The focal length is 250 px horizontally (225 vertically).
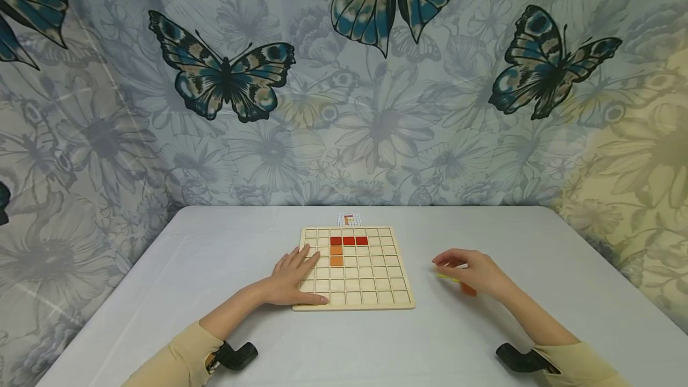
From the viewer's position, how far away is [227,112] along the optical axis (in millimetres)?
511

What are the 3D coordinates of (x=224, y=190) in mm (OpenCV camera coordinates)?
(-296, -8, 668)

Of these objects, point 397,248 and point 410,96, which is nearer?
point 410,96

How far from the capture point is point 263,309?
445 millimetres

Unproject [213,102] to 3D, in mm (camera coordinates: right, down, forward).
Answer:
(-238, -198, 490)

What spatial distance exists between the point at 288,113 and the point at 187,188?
35.4 cm

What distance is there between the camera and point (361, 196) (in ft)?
2.243

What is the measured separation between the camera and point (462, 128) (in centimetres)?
54.0

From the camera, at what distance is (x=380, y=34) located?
1.398 feet

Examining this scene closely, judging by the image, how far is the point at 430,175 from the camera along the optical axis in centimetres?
61.7

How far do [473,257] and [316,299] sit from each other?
287 mm

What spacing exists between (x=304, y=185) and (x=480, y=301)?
1.546 feet

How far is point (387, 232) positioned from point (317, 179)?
232mm

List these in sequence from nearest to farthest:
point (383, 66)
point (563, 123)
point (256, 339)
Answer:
point (256, 339)
point (383, 66)
point (563, 123)

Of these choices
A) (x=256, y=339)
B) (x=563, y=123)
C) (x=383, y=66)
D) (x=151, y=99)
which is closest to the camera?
(x=256, y=339)

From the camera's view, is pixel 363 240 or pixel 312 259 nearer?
pixel 312 259

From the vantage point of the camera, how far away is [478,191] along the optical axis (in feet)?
2.198

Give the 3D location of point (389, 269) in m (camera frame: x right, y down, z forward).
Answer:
(0.110, 0.172, 0.516)

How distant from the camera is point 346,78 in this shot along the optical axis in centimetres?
48.6

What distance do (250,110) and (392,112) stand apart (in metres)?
0.299

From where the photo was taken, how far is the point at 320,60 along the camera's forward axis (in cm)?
46.4

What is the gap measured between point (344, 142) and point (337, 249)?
27.1cm

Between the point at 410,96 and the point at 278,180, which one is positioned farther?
the point at 278,180
